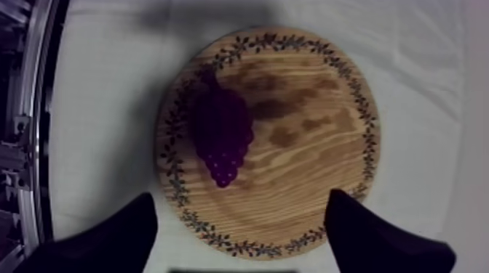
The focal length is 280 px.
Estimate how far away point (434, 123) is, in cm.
41.6
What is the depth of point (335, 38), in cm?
35.1
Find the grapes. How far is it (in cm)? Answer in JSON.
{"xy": [220, 138], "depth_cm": 28.6}
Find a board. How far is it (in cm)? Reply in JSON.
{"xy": [313, 152], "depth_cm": 36.2}
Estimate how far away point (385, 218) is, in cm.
41.3
